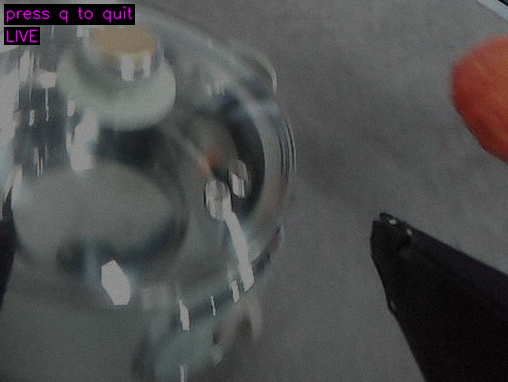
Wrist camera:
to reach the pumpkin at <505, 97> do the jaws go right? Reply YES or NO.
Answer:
YES
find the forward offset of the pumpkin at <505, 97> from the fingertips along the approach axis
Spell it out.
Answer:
Twenty-one centimetres
